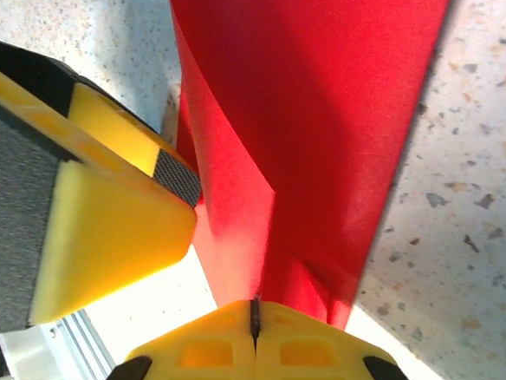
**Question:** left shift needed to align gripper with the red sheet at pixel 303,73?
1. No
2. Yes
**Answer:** 1

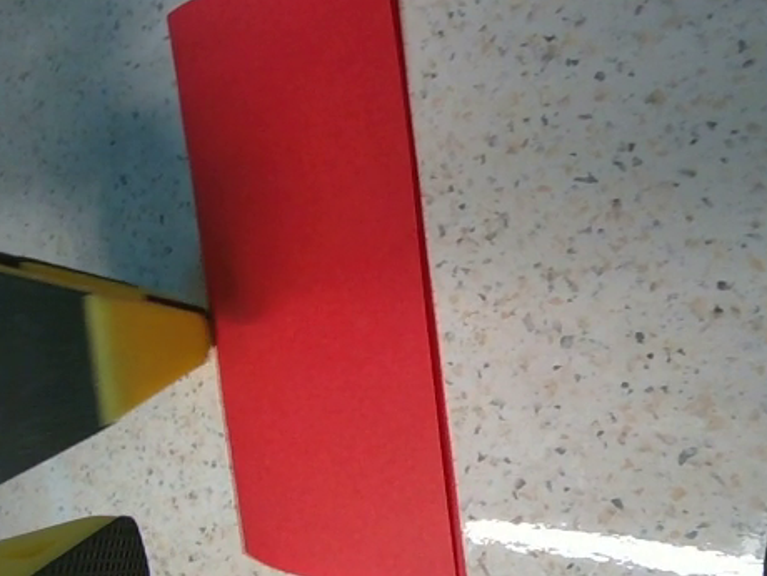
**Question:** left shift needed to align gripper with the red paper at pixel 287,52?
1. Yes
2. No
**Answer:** 1

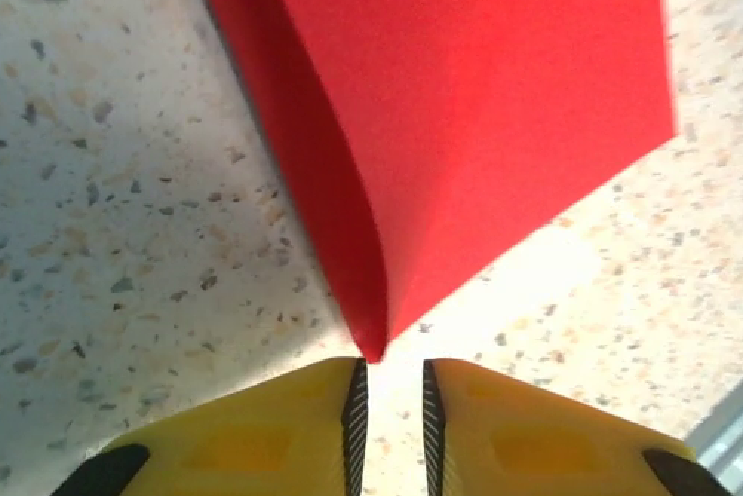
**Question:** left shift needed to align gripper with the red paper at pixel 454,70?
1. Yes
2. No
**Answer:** 2

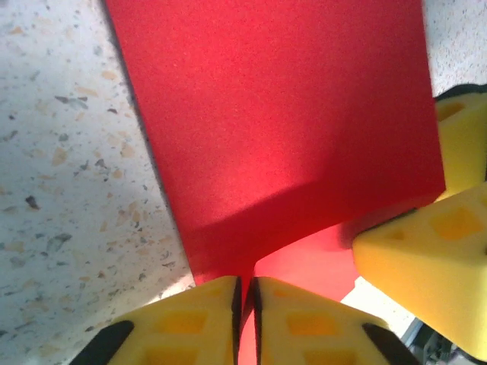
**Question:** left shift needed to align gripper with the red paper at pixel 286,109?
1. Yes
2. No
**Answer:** 2

